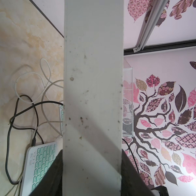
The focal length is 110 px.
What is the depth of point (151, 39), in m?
0.667
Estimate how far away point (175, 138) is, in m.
0.691
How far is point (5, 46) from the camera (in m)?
0.254
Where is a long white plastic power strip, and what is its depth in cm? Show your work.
Pixel: (93, 85)
Opposite edges: (64, 97), (122, 98)
Span in pixels = √((122 - 64)² + (98 - 97)²) = 58 px
True span ≈ 3.8 cm
Depth = focal length · true span / span in pixels = 110 · 3.8 / 58 = 7.2 cm
